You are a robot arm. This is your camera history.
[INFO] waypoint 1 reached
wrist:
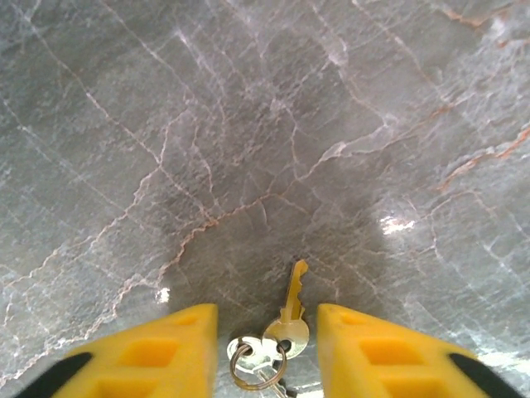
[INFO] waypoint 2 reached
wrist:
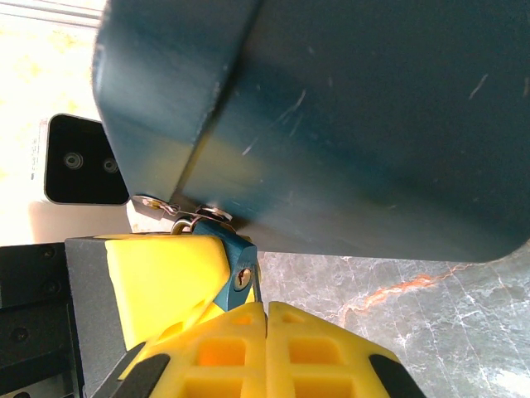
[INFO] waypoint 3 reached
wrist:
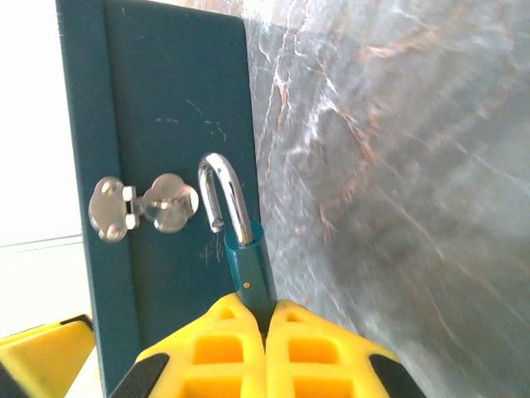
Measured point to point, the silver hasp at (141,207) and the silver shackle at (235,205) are 6 centimetres apart.
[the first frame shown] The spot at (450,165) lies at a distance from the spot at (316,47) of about 4 centimetres.
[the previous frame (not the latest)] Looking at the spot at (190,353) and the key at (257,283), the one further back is the key at (257,283).
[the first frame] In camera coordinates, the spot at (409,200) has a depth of 8 centimetres.
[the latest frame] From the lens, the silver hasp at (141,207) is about 12 centimetres away.
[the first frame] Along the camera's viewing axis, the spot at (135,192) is 8 centimetres out.
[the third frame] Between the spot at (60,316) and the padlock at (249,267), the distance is 85 centimetres.
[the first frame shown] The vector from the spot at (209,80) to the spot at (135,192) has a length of 3 centimetres.
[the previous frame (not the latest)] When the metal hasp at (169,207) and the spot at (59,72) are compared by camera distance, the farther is the spot at (59,72).
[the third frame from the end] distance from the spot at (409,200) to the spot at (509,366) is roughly 6 centimetres
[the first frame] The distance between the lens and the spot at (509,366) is 9 centimetres.
